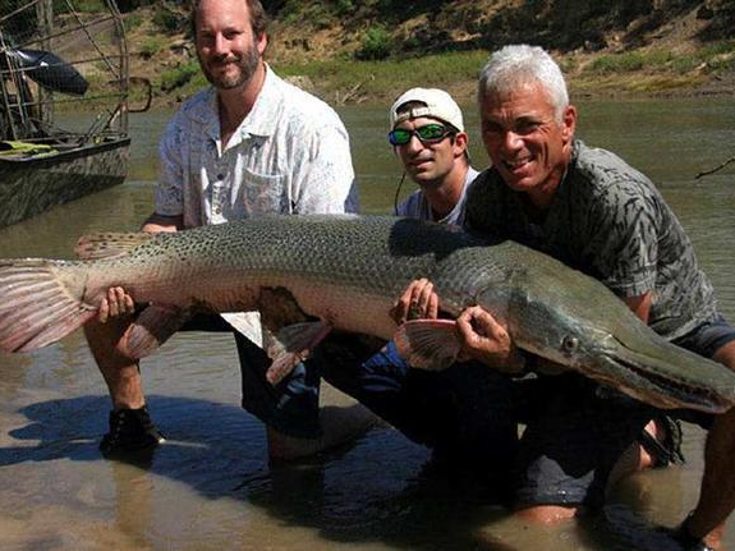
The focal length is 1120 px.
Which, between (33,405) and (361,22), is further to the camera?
(361,22)

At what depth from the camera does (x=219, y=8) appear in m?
4.63

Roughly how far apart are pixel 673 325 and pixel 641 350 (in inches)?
23.2

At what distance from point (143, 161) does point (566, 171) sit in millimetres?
16646

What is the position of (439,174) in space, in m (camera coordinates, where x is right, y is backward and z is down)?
(0.30, -4.69, -0.42)

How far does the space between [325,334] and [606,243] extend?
1142 millimetres

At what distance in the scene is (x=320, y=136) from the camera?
15.4 feet

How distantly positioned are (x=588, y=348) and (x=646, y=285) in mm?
399

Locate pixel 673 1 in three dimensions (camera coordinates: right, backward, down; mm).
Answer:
(9955, -36611, -8913)

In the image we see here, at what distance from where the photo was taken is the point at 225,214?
4.92 m

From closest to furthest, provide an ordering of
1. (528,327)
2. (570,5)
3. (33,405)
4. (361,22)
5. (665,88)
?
(528,327) < (33,405) < (665,88) < (570,5) < (361,22)

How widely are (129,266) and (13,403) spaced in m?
1.63

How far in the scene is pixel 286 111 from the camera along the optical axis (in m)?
4.77

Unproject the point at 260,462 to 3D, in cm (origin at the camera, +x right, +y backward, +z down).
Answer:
(-47, -487, 81)

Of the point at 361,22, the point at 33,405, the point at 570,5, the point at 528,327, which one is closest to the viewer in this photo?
the point at 528,327

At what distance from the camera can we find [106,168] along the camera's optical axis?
14768mm

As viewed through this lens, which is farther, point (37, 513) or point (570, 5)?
point (570, 5)

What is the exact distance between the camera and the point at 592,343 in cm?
342

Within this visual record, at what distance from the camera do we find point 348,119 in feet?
93.3

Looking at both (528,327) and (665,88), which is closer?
(528,327)

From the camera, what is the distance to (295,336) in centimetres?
425

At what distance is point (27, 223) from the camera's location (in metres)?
12.3

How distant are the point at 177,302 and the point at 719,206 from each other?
7.75 m
